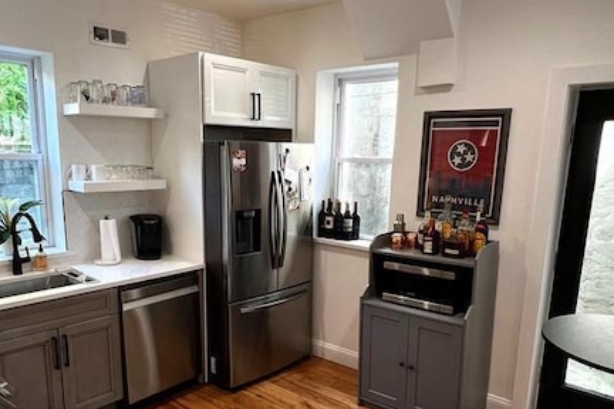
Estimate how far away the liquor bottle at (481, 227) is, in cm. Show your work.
Edges: (481, 200), (476, 255)
Real size ≈ 33.4 cm
Size in the image = √((481 − 476)² + (255 − 200)²) = 55 px
Focal length ≈ 500 px
Distance from the camera = focal length × real size / size in the image = 500 × 33.4 / 55 = 303.6 cm
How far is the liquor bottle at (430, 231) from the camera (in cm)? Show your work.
Edges: (432, 213), (430, 254)
Real size ≈ 25.7 cm
Size in the image = √((432 − 430)² + (254 − 213)²) = 41 px
Distance from the camera = focal length × real size / size in the image = 500 × 25.7 / 41 = 313.4 cm
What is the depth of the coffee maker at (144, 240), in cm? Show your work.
Edges: (146, 213), (146, 261)
Real size ≈ 34.7 cm
Size in the image = 261 − 213 = 48 px
Distance from the camera = focal length × real size / size in the image = 500 × 34.7 / 48 = 361.5 cm
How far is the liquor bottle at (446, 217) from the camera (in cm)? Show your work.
Edges: (446, 194), (446, 243)
Real size ≈ 31.1 cm
Size in the image = 243 − 194 = 49 px
Distance from the camera = focal length × real size / size in the image = 500 × 31.1 / 49 = 317.3 cm
